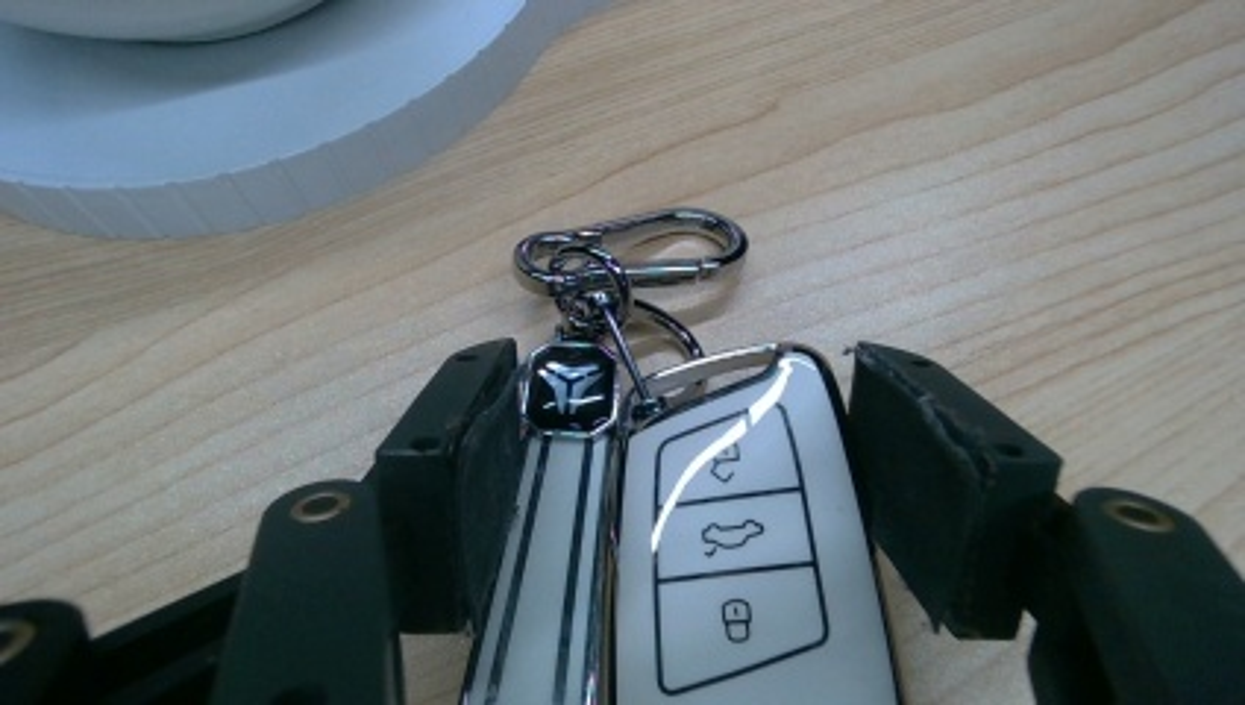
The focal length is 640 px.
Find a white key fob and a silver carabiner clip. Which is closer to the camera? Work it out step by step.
White key fob: pixel (761, 492), depth: about 8.6 cm
Silver carabiner clip: pixel (679, 221), depth: about 13.4 cm
Comparison: 8.6 < 13.4
Closer: white key fob
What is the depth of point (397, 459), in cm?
6.8
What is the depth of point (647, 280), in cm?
11.5
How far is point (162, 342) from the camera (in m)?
0.124
